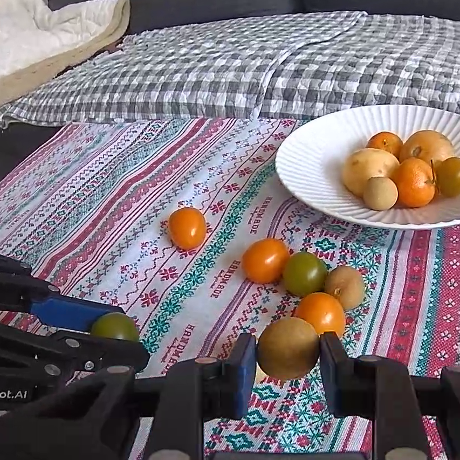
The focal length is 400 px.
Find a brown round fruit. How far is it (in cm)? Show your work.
Position in the image: (288, 344)
Edges: (287, 317), (287, 379)
Span in pixels = 379 − 317 = 62 px
Real span ≈ 2.2 cm
Depth = focal length × real span ÷ span in pixels = 400 × 2.2 ÷ 62 = 14.2 cm
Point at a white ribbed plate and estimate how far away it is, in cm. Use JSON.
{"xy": [309, 159], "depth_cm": 36.2}
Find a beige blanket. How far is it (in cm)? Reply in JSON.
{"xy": [15, 45], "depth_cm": 94.1}
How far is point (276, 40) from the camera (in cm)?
59.5
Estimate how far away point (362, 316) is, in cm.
25.5
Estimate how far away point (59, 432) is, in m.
0.06
